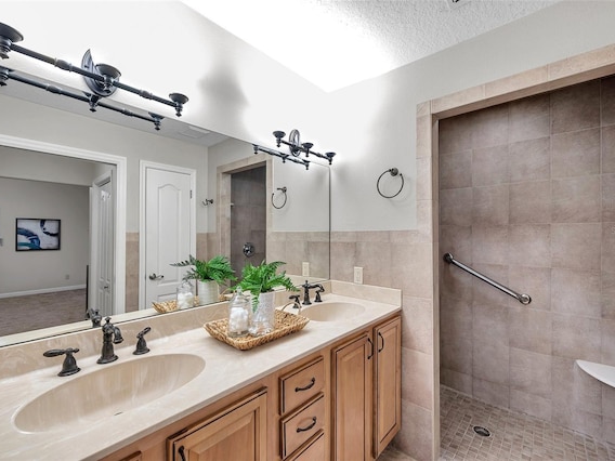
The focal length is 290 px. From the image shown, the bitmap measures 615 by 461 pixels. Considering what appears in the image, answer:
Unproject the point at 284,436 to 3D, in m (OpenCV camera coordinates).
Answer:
(-0.09, 0.78, 1.08)

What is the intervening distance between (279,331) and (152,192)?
91 cm

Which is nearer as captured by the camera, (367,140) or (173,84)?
(173,84)

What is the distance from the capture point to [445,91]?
5.73 ft

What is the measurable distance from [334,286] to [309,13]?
5.69 ft

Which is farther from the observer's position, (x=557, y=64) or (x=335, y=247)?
(x=335, y=247)

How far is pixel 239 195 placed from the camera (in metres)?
1.81

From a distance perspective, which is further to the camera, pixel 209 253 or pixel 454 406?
pixel 454 406

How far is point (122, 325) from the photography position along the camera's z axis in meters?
1.19

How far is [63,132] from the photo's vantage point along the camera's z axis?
1107 millimetres

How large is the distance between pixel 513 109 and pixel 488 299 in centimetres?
152

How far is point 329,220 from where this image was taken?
228cm

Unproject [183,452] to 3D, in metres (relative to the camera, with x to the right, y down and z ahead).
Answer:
(-0.33, 0.60, 0.77)

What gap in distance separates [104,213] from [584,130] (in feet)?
9.73

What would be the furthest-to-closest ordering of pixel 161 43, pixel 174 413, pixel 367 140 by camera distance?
pixel 367 140
pixel 161 43
pixel 174 413

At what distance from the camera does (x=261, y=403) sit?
0.99 metres

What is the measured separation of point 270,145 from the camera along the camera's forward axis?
6.44 ft

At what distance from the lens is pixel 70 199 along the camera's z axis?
3.81ft

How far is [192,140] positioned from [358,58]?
3.92 ft

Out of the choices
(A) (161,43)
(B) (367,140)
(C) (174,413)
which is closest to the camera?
(C) (174,413)

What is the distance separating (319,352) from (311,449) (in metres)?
0.39

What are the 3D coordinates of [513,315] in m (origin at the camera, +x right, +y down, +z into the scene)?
(1.61, 0.66, 2.28)

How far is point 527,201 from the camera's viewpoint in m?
2.21
